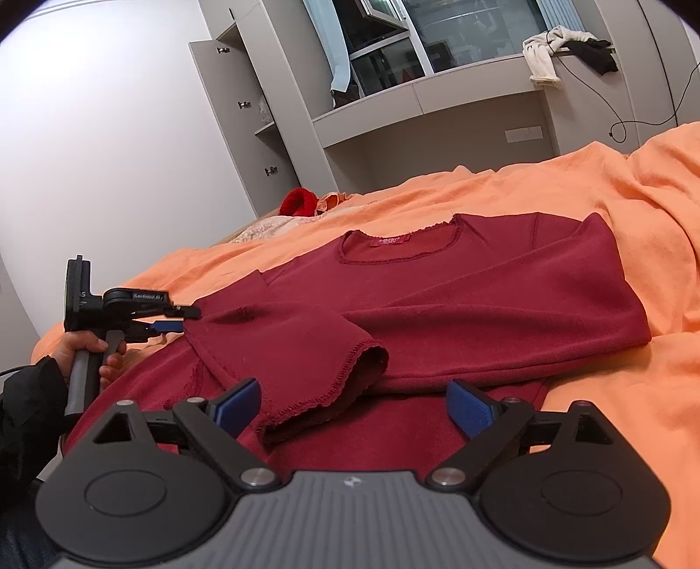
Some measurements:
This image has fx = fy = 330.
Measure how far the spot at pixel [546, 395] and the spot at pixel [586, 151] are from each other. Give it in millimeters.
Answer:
Best guess: 480 millimeters.
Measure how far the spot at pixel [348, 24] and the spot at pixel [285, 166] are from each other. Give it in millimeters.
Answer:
Best guess: 1241 millimeters.
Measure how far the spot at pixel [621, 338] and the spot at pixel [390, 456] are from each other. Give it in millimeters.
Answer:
Best guess: 139 millimeters.
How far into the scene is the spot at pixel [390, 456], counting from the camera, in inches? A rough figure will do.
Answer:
I'd estimate 6 inches.
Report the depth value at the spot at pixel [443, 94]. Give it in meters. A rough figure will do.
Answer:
1.38 meters from the camera.
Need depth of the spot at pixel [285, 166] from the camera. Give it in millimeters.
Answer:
It's roughly 2314 millimeters from the lens.
